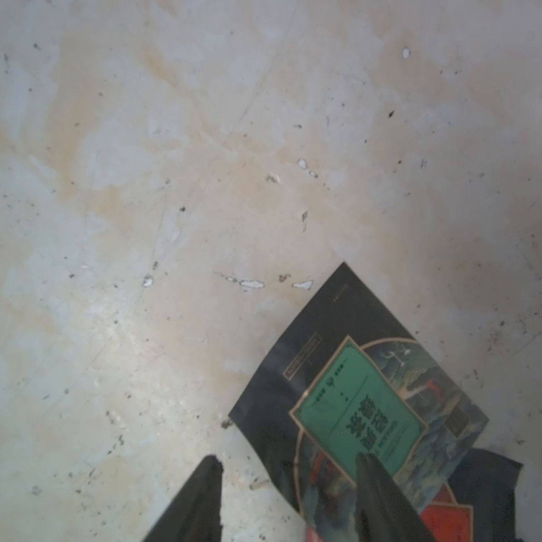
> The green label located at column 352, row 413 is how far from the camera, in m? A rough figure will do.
0.12 meters.
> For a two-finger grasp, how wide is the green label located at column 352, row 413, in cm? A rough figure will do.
5 centimeters.
